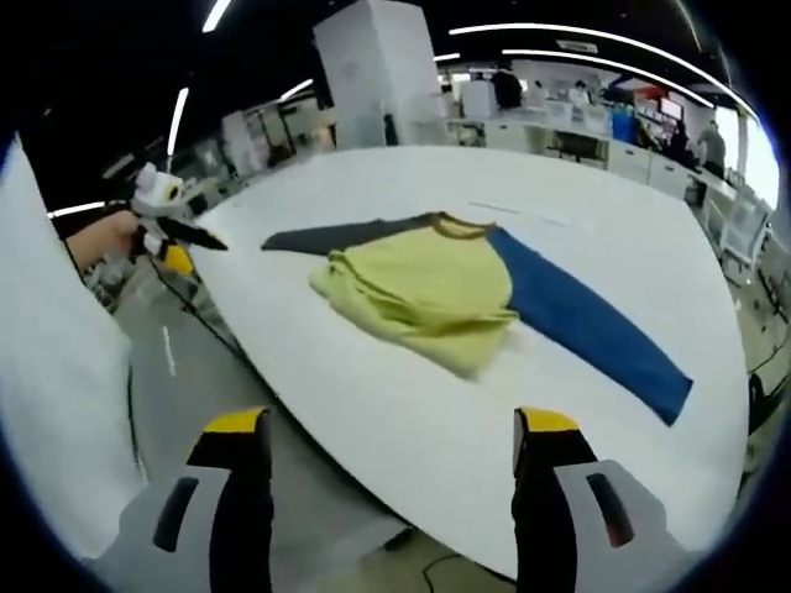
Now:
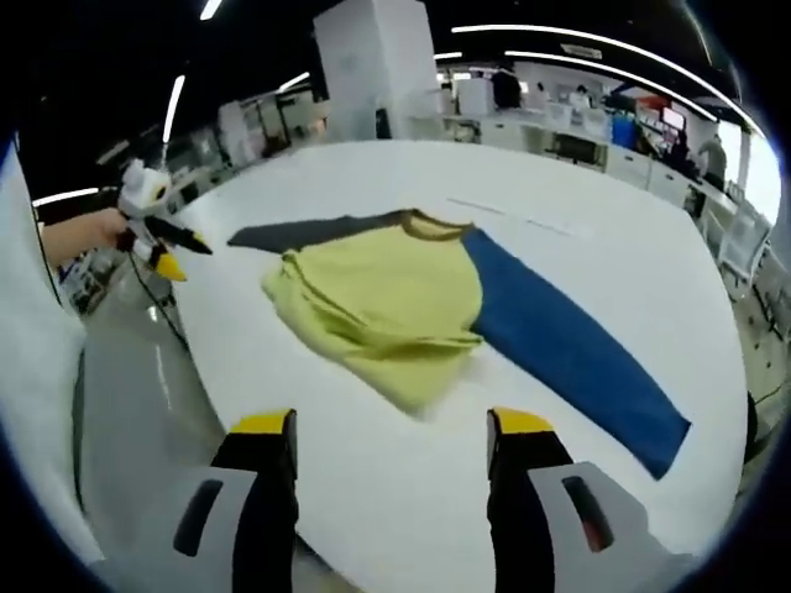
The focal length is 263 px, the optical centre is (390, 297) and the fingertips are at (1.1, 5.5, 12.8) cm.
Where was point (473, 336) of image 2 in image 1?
[510, 312]
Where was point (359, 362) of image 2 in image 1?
[415, 340]
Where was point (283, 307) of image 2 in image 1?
[338, 300]
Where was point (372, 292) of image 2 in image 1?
[418, 283]
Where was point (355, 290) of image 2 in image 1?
[404, 282]
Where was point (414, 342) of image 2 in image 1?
[462, 320]
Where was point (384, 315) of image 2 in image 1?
[433, 301]
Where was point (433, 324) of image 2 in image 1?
[475, 305]
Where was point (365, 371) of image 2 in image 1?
[421, 347]
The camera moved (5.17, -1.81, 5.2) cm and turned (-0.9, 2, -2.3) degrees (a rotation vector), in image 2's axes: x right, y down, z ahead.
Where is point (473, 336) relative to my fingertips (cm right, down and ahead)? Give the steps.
Same point in image 1: (510, 312)
Lens distortion: too large to triangulate
Estimated depth ≈ 23.8 cm
Right of the camera ≈ 7.8 cm
Down from the camera ≈ 3.7 cm
Offset = (right, down, depth) - fingertips = (7.8, 3.7, 23.8) - (1.1, 5.5, 12.8) = (6.7, -1.8, 11.0) cm
Would closing now pinch that exact spot? no
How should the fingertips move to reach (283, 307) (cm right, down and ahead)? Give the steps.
Same point in image 1: (338, 300)
Lens distortion: too large to triangulate
Estimated depth ≈ 33.8 cm
Right of the camera ≈ -14.6 cm
Down from the camera ≈ 1.3 cm
Offset = (right, down, depth) - fingertips = (-14.6, 1.3, 33.8) - (1.1, 5.5, 12.8) = (-15.7, -4.2, 21.0) cm
Would closing now pinch that exact spot? no
